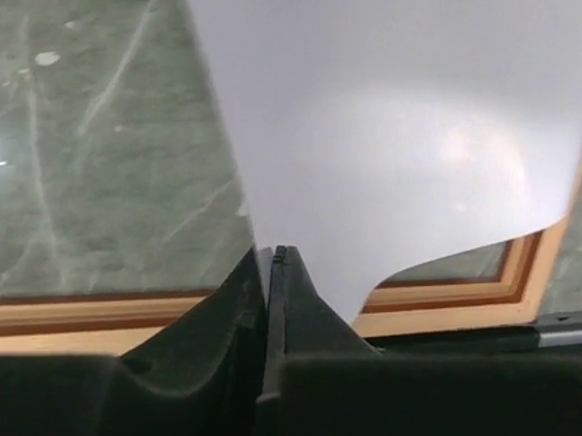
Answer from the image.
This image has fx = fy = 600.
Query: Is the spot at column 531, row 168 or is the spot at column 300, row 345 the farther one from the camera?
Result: The spot at column 531, row 168
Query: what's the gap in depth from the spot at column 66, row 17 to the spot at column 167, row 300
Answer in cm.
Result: Around 6.3 cm
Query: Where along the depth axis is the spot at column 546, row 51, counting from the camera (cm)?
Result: Around 28.5 cm
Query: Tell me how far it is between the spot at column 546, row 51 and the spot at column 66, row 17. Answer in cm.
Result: Around 21.9 cm
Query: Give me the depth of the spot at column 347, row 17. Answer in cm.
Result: Around 25.4 cm
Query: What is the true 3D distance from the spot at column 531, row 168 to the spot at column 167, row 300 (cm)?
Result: Around 19.7 cm
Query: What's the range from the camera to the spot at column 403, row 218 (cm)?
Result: Around 30.5 cm
